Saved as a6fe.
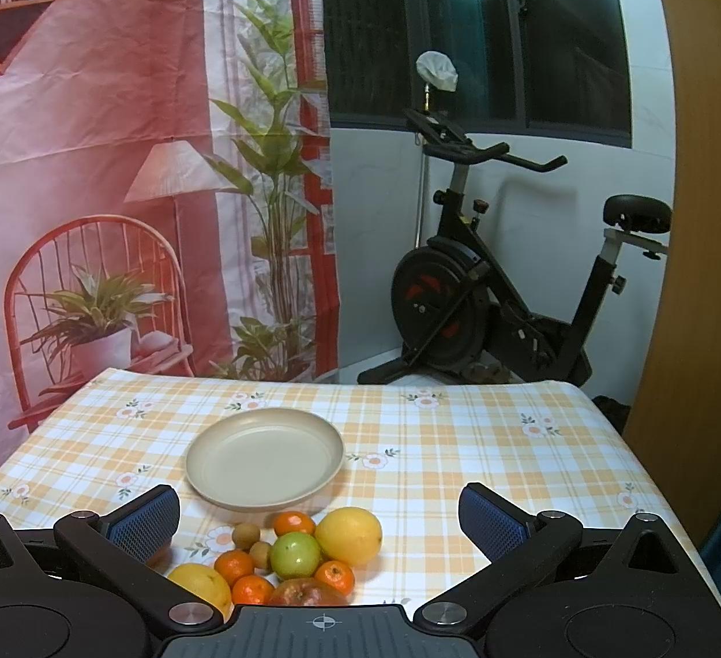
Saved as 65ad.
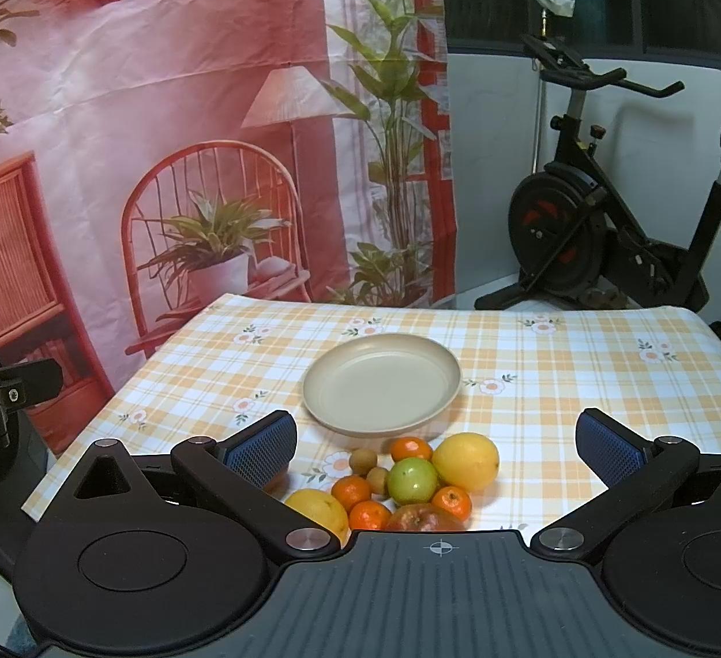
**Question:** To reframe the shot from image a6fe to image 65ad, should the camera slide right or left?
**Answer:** Left

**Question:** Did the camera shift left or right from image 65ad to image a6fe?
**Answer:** Right

